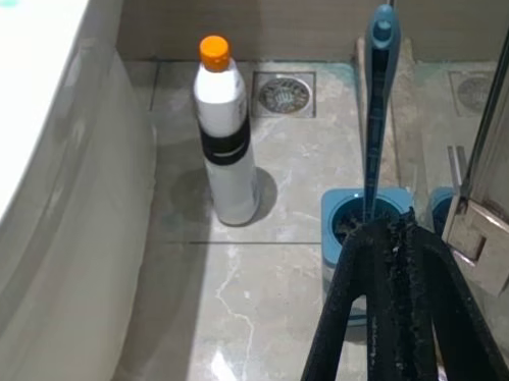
Input: I'm about to grab the cleaner. How wide is it? Round it. Reply in plain English.
Output: I'd put it at 2 inches.
Input: Say which is nearer to the lens: the cleaner or the floor drain located at x=282, y=91. Reply in plain English.
Output: It's the cleaner.
Input: What's the straight distance from the cleaner located at x=218, y=83 over to the floor drain located at x=282, y=91? Round it. Reply in plain English.
Output: It comes to 11 inches.
